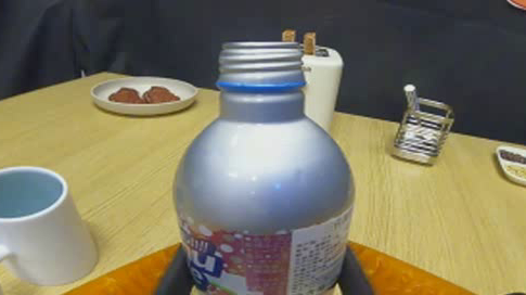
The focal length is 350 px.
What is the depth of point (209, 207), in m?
0.107
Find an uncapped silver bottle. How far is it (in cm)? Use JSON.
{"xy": [263, 200], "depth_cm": 10.3}
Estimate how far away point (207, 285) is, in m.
0.123
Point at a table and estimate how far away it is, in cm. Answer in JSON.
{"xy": [474, 232], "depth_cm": 32.4}
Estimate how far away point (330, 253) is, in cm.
11.7
